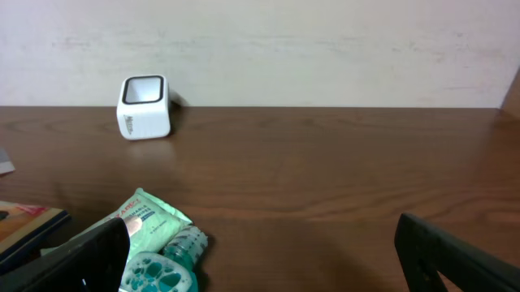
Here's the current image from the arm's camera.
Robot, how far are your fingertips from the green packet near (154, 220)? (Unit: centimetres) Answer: 22.2 cm
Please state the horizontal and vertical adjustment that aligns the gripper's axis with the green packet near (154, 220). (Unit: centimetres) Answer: 11.1 cm left and 11.9 cm down
